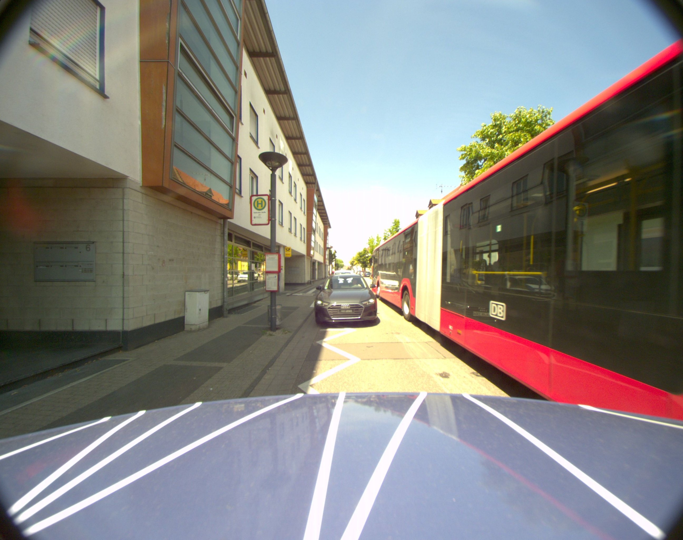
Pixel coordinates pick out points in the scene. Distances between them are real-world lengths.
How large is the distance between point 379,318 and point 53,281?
773 centimetres

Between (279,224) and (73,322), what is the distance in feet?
37.8

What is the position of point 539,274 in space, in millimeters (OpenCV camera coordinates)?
(4054, 45, 4938)

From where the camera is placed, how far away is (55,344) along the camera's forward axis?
429 centimetres

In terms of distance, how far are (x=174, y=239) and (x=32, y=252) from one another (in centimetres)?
211

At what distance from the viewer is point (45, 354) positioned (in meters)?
4.25

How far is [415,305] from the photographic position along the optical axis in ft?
20.1

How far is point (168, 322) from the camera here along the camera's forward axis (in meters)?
5.40

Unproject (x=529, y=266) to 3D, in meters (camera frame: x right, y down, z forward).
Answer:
(4.24, -0.15, 5.45)

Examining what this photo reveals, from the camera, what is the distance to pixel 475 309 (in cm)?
342

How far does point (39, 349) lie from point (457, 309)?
293 inches

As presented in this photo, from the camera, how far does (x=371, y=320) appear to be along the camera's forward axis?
665 cm

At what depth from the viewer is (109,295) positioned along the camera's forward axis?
4.29 meters

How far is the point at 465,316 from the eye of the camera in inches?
144

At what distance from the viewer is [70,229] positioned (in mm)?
4271

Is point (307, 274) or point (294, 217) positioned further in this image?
point (307, 274)

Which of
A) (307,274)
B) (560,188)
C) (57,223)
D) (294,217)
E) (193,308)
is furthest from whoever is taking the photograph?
(307,274)

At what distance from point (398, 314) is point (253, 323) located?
5.11m

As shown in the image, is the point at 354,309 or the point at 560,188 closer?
the point at 560,188

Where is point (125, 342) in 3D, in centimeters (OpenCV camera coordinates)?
(-393, 127, 434)

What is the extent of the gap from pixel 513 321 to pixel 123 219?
6256 mm

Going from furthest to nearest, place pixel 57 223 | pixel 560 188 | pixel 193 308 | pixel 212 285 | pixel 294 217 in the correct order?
pixel 294 217, pixel 212 285, pixel 193 308, pixel 57 223, pixel 560 188

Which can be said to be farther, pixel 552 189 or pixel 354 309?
pixel 354 309
